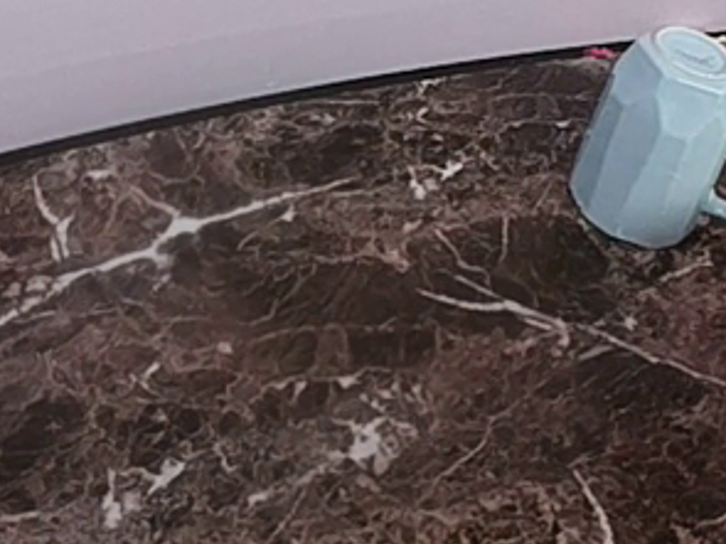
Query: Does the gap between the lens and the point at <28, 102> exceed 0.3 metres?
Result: Yep
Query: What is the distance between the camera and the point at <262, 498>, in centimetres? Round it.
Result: Maybe 35 centimetres.
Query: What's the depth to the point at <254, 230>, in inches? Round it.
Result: 18 inches from the camera.
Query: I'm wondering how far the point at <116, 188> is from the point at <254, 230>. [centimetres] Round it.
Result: Around 9 centimetres.
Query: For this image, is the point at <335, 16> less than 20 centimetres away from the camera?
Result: Nope
